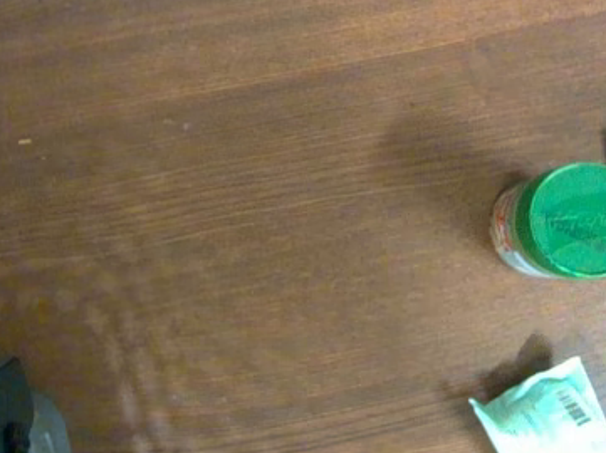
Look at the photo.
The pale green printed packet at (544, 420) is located 0.307 m from the end effector's fingertips.
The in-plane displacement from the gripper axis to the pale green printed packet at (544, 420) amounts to 0.149 m right and 0.206 m down.
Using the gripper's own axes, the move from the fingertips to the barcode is 0.170 m right, 0.202 m down and 0.174 m forward.
